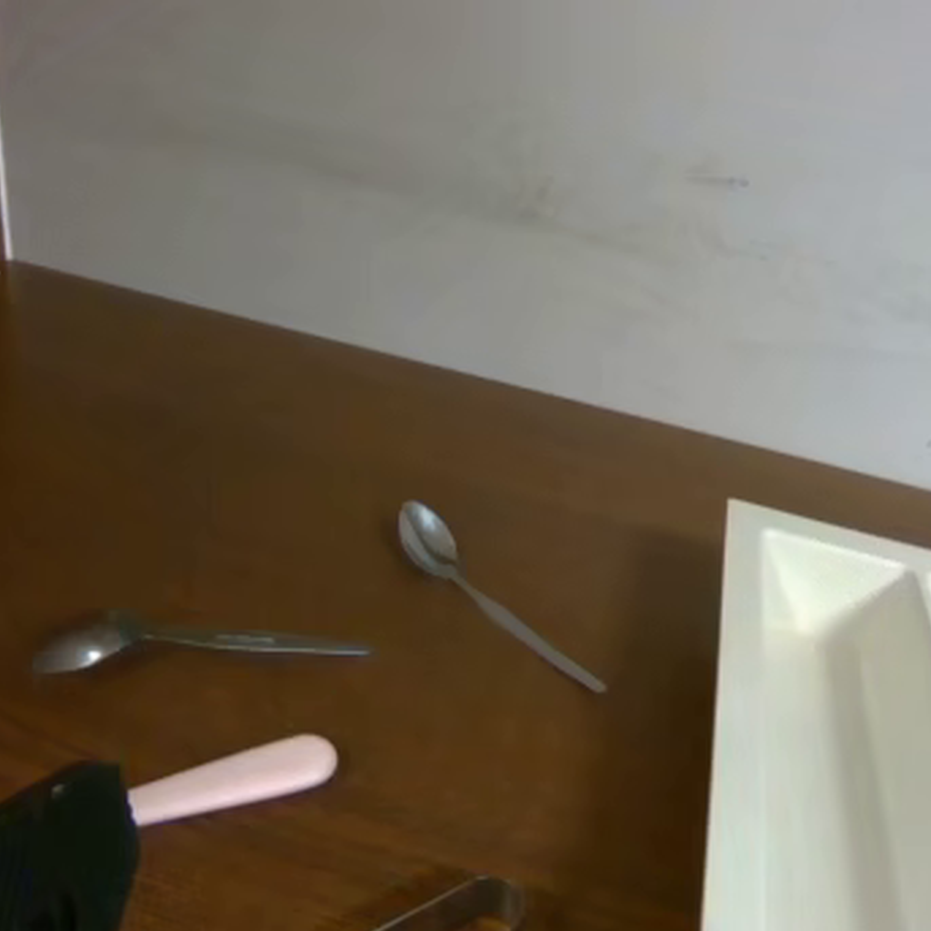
Input: Check whether the slim silver utensil at <424, 533> lies right of the TCP.
Output: No
Input: depth of the slim silver utensil at <424, 533>
Output: ~44.4 centimetres
